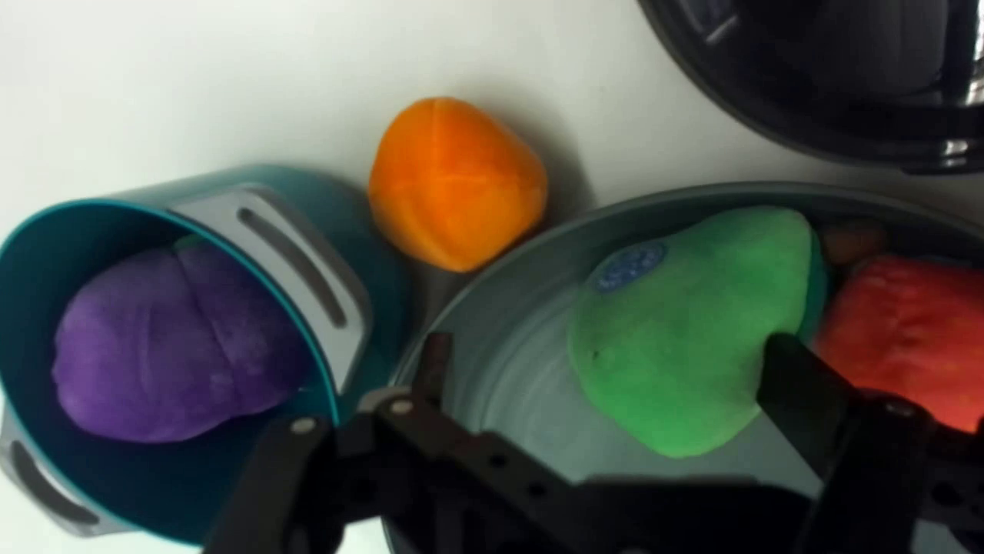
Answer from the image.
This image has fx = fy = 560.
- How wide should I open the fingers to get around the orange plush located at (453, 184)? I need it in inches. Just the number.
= 2.1
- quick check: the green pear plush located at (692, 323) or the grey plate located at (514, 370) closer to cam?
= green pear plush
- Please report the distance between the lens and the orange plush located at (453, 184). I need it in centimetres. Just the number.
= 16.2
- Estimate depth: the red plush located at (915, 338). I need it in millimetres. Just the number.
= 145
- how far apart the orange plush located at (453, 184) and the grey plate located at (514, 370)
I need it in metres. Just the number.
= 0.088
